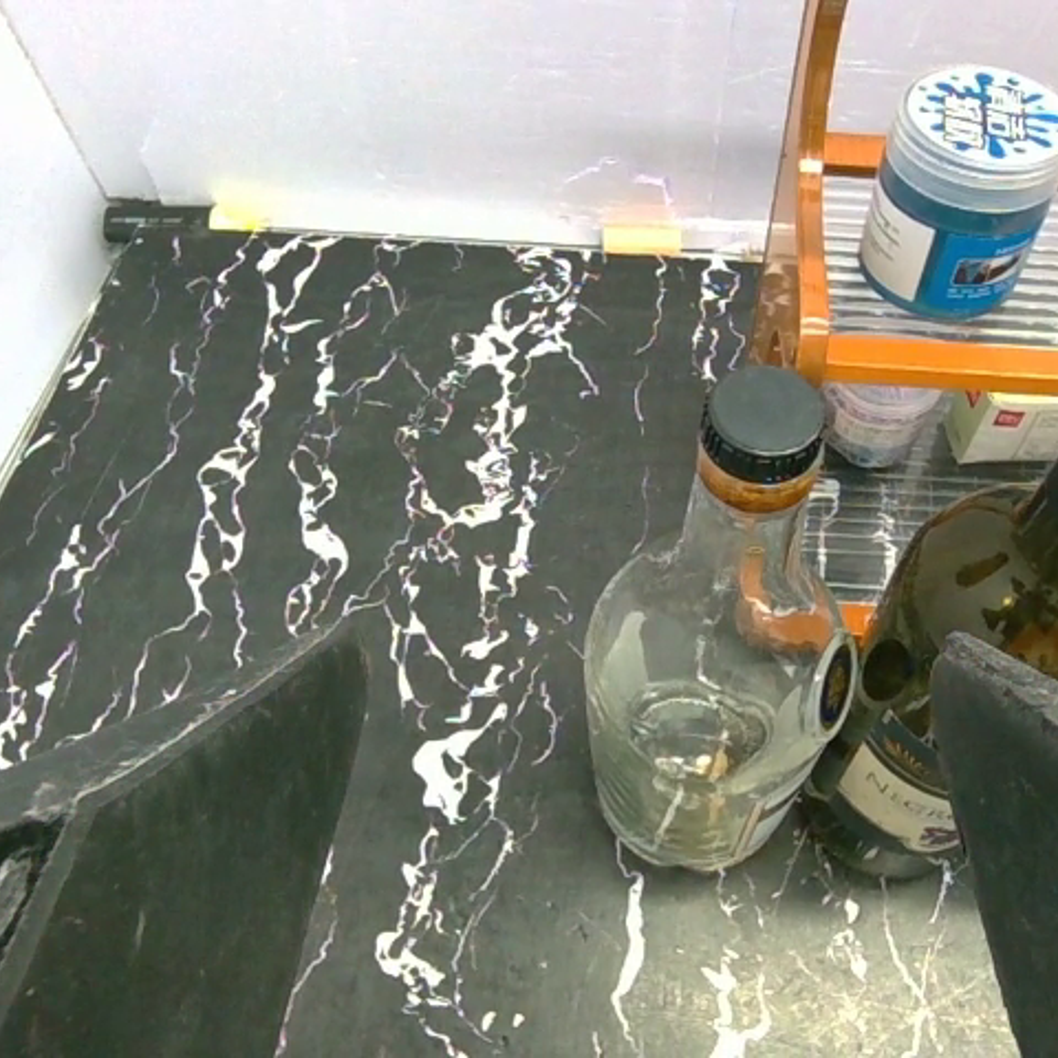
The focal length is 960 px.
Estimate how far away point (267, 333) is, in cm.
56.3
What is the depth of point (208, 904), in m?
0.098
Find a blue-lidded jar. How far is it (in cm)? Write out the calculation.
Position in the image: (981, 137)
Edge pixels: (920, 314), (1005, 71)
Span in the image = sqrt((1005 - 920)^2 + (314 - 71)^2) = 257 px
Actual span ≈ 9.1 cm
Distance = focal length * actual span / span in the image = 960 * 9.1 / 257 = 34.0 cm
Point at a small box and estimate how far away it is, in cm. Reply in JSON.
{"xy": [1008, 428], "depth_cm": 47.9}
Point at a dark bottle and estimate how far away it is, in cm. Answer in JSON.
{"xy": [1021, 571], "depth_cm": 24.4}
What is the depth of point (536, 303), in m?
0.585
